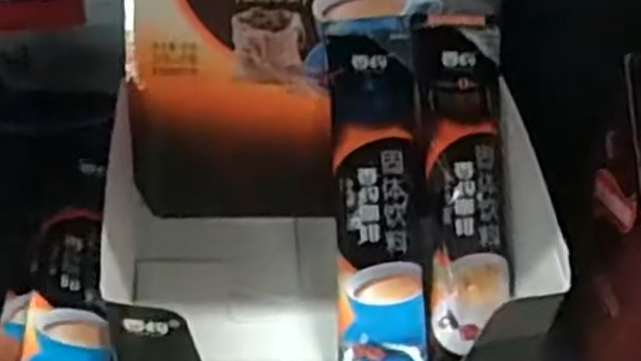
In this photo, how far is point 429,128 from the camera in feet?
1.319

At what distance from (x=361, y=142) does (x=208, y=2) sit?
0.332 feet

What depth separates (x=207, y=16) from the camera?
0.409m

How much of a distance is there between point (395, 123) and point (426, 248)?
0.061 m

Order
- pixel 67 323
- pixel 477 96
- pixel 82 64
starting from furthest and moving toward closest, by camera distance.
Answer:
pixel 82 64 > pixel 477 96 > pixel 67 323

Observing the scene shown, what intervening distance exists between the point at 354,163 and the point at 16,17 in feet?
1.011

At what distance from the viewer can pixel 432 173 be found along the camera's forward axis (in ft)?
1.313

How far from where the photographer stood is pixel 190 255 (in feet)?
1.399

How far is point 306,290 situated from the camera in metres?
0.432

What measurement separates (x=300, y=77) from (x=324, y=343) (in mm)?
131

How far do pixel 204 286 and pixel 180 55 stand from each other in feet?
0.377

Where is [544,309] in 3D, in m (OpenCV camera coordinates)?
(0.092, 0.053, 0.346)

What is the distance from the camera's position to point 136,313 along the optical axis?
1.095ft

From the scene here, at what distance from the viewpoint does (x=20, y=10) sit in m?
0.586

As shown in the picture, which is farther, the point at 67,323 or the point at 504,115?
the point at 504,115

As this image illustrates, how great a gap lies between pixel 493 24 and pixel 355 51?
0.070 m

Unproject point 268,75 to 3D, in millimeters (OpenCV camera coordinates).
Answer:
(-26, -52, 416)

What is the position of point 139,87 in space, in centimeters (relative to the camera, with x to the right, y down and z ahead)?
(-8.9, -4.6, 41.2)

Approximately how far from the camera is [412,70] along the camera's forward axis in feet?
1.337

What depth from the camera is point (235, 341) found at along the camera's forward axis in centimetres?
40.3

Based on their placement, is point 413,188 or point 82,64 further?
point 82,64

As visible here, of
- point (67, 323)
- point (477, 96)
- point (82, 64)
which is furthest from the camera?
point (82, 64)
